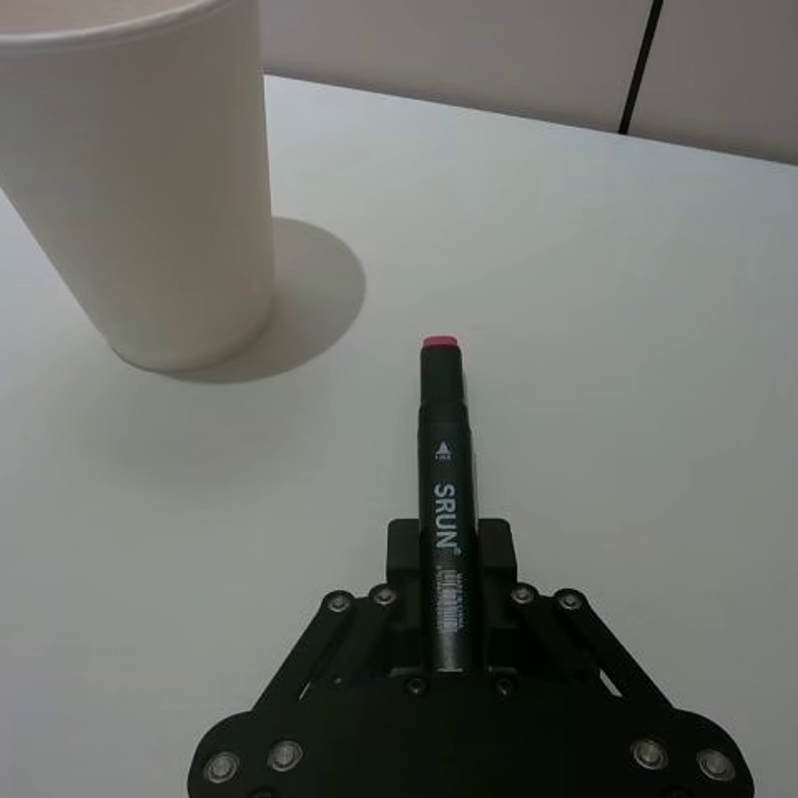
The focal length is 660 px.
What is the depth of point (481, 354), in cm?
22.7
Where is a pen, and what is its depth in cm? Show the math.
Location: (446, 464)
Edges: (419, 504), (473, 502)
Size in the image = √((473 - 419)² + (504 - 502)²) = 54 px
True size ≈ 1.4 cm
Distance = focal length · true size / size in the image = 660 · 1.4 / 54 = 17.1 cm
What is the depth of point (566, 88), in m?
0.324
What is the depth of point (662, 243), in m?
0.269
